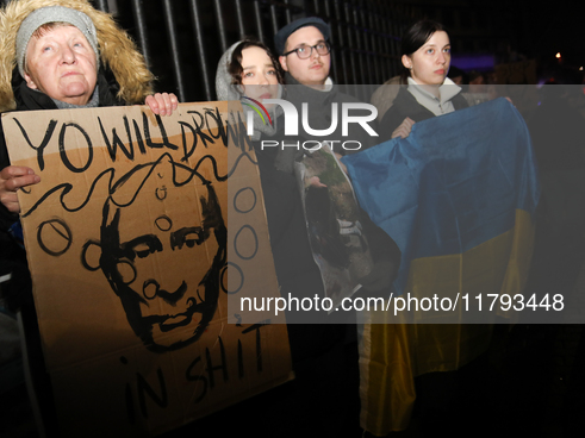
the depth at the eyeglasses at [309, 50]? 155.1 cm.
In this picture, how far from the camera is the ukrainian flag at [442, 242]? 131.0 cm.
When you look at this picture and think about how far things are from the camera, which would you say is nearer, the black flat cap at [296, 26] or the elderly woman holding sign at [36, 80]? The elderly woman holding sign.
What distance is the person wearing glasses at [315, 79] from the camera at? 155.1 cm.
